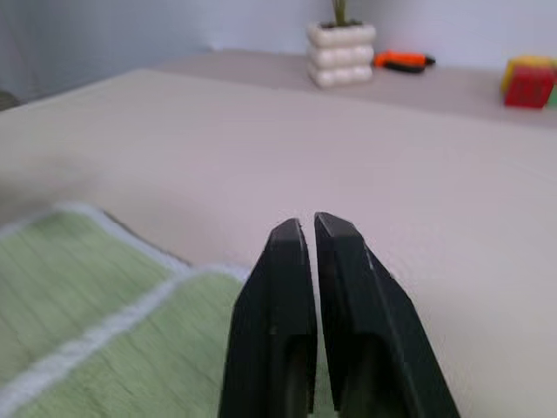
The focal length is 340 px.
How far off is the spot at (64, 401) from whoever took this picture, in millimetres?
~157 mm
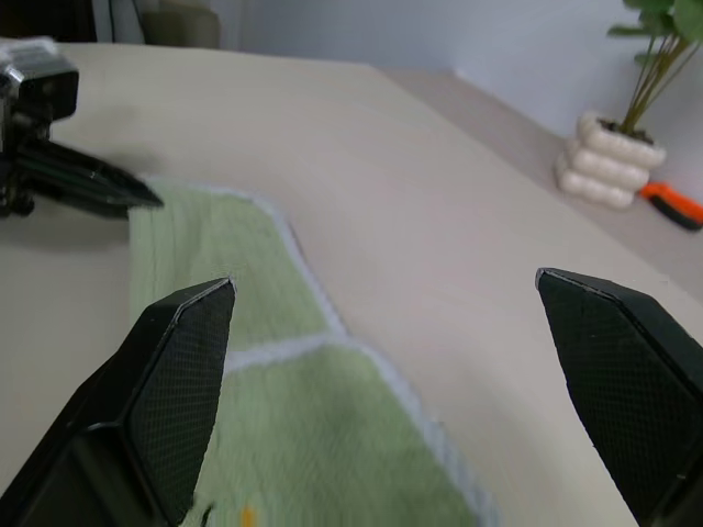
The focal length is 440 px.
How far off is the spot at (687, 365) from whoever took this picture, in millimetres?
~61 mm
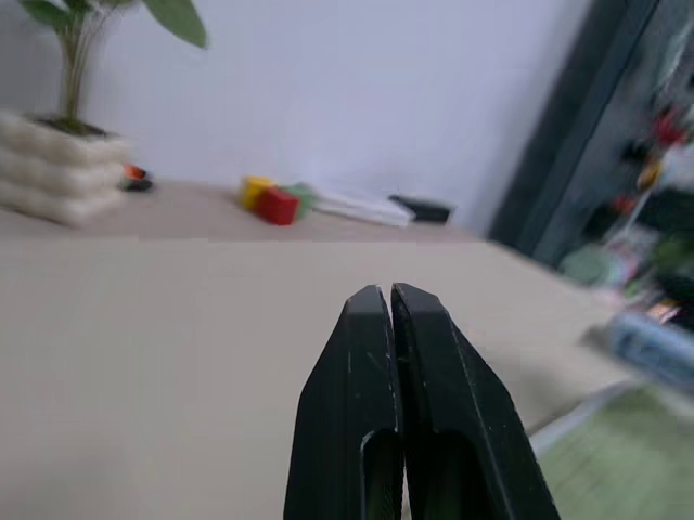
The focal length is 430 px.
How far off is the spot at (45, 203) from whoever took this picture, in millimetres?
~374 mm
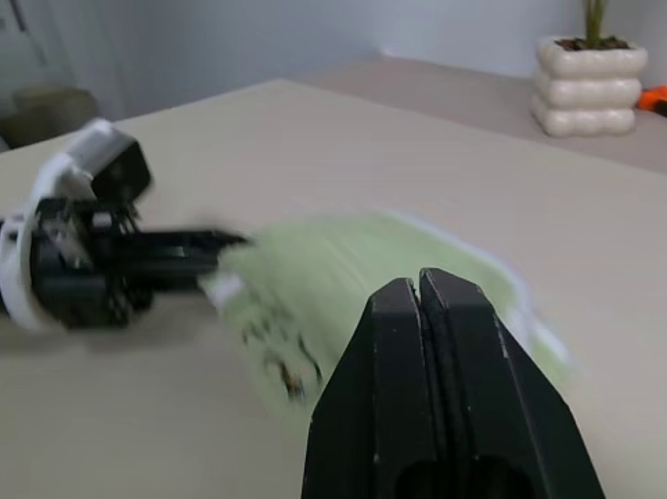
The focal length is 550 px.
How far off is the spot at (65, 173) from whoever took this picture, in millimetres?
~270 mm
